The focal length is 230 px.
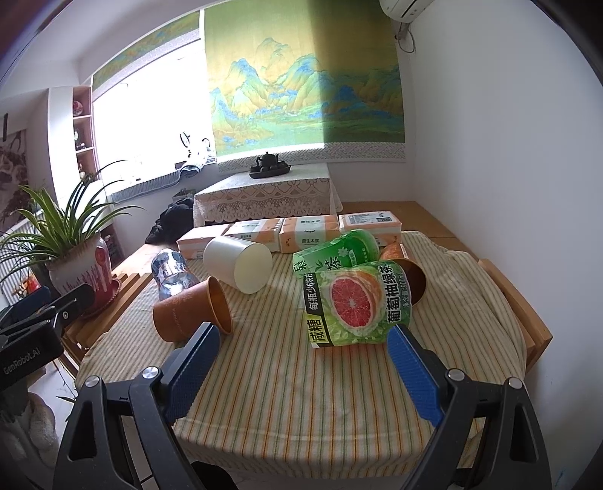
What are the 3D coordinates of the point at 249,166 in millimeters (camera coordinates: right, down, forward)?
(-418, -738, 1681)

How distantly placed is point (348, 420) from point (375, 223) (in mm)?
333

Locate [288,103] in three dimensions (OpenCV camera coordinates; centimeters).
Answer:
(-10.7, -115.5, 142.3)

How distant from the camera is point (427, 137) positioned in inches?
50.02

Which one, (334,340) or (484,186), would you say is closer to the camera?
(334,340)

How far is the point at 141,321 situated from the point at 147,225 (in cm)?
220.5

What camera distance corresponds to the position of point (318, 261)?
303 mm

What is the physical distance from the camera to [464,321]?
232 millimetres

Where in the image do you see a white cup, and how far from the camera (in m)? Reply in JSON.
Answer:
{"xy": [239, 264], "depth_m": 0.309}

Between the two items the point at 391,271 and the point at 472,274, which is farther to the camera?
the point at 472,274

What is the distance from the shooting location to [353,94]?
4.418 ft

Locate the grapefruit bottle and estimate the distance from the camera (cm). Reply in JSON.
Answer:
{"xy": [356, 303], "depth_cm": 19.9}

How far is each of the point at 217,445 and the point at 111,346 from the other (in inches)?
9.24

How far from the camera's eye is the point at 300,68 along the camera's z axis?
4.153 ft

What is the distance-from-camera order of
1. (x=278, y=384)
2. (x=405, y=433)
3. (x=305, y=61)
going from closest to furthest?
1. (x=405, y=433)
2. (x=278, y=384)
3. (x=305, y=61)

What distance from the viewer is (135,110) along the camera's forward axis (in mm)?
1643

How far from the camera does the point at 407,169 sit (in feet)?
5.251

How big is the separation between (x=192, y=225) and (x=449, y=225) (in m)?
1.595

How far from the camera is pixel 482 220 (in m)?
0.863

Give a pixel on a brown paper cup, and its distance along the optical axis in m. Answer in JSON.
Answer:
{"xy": [192, 308], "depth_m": 0.233}
